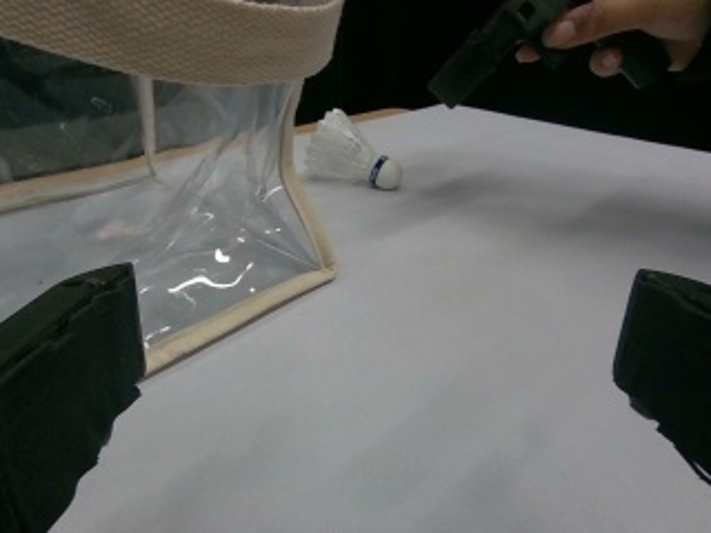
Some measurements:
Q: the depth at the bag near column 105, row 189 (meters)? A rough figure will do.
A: 0.39 m
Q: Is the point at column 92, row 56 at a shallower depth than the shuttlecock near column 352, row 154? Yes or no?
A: yes
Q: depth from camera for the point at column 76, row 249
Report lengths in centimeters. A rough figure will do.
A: 30 cm
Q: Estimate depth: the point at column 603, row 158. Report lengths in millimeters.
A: 521 mm
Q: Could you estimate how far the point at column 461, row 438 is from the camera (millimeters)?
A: 187 mm
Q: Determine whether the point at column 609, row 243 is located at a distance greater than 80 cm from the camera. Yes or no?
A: no
